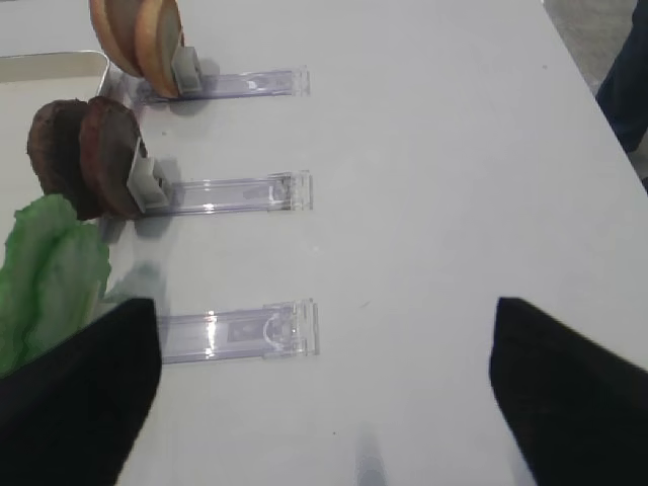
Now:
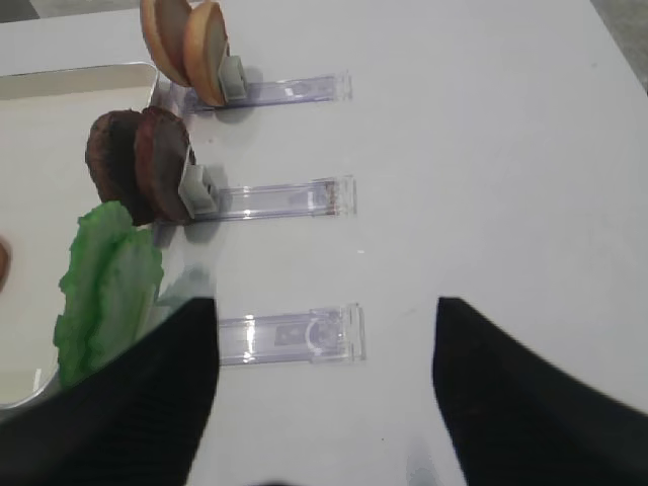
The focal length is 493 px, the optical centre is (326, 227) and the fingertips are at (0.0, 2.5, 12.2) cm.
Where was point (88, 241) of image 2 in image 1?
[26, 235]
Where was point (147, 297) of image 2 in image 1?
[91, 293]
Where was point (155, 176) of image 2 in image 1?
[102, 169]
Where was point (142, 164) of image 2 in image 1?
[87, 156]
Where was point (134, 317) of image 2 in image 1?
[77, 314]
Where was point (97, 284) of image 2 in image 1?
[36, 280]
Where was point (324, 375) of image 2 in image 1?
[277, 370]
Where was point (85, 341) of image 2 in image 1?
[22, 339]
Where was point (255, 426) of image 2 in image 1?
[204, 424]
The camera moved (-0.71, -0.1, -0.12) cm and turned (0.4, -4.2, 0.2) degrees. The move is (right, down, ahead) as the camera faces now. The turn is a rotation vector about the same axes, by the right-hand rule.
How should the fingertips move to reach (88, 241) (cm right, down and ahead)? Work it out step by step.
In image 1: (26, 235)
Lens distortion: small
With the camera's turn undone = (26, 235) rotated by (-0.4, 4.2, -0.2) degrees = (73, 239)
Disparity in x = 73 - 88 = -15 px
Pixels from centre = 73 - 326 = -253 px
Depth = (focal length * move right - pixels from centre * move ahead) / disparity = (493 * (-0.71) - (-253) * (-0.12)) / (-15) = (-350.03 - 30.36) / (-15) = -380.39 / (-15) = 25.4 cm
Right of the camera = (x - centre x) * depth / focal length = (88 - 326) * 25.4 / 493 = -12.3 cm
Down from the camera = (y - centre y) * depth / focal length = (241 - 227) * 25.4 / 493 = 0.7 cm
Offset = (right, down, depth) - fingertips = (-12.3, 0.7, 25.4) - (0.0, 2.5, 12.2) = (-12.3, -1.8, 13.2) cm
Would closing now pinch that exact spot? no
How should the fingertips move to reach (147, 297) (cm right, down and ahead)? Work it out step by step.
In image 1: (91, 293)
Lens distortion: small, but the shift is too small to rely on once the turn is undone
Depth by eye: about 31.8 cm
Right of the camera = (x - centre x) * depth / focal length = (147 - 326) * 31.8 / 493 = -11.5 cm
Down from the camera = (y - centre y) * depth / focal length = (297 - 227) * 31.8 / 493 = 4.5 cm
Offset = (right, down, depth) - fingertips = (-11.5, 4.5, 31.8) - (0.0, 2.5, 12.2) = (-11.5, 2.0, 19.6) cm
Would closing now pinch that exact spot? no
